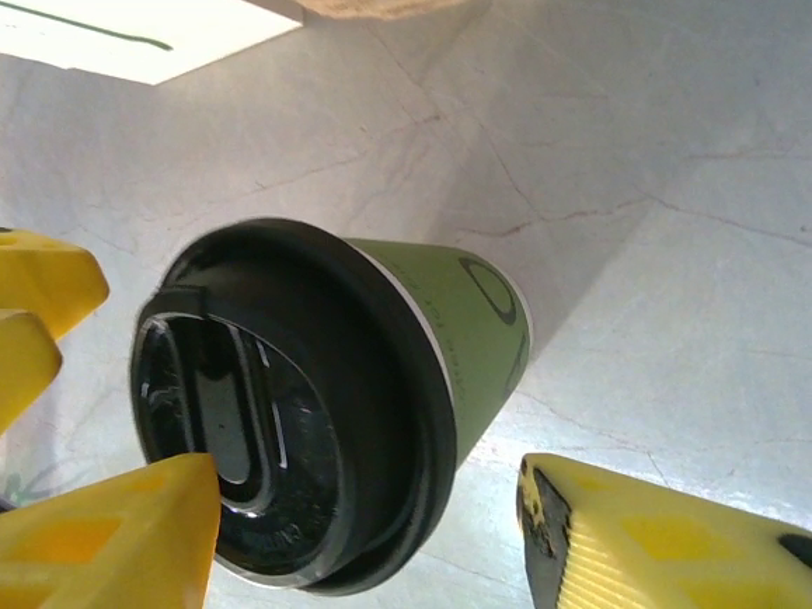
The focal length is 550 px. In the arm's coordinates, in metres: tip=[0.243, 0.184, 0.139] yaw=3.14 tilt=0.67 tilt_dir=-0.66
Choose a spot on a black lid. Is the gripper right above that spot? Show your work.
Black lid: at (267, 366)
Where the gripper would land: (412, 450)
Offset right in the image ≈ -0.027 m
Offset up in the image ≈ 0.016 m
Image right, in the arm's axes = (cos(yaw), sin(yaw)) = (cos(3.14), sin(3.14)) = (-1.000, 0.002)
Image up, in the arm's axes = (-sin(yaw), cos(yaw)) = (-0.002, -1.000)
Move = offset right × image right + offset up × image up = -0.027 × (-1.000, 0.002) + 0.016 × (-0.002, -1.000) = (0.027, -0.016) m
Goal = tip + move = (0.243, 0.184) + (0.027, -0.016) = (0.270, 0.168) m
Distance to move = √(0.027² + (-0.016)²) = 0.031 m
Lined up (within 0.02 m)? 0.031 ≥ 0.02, so no
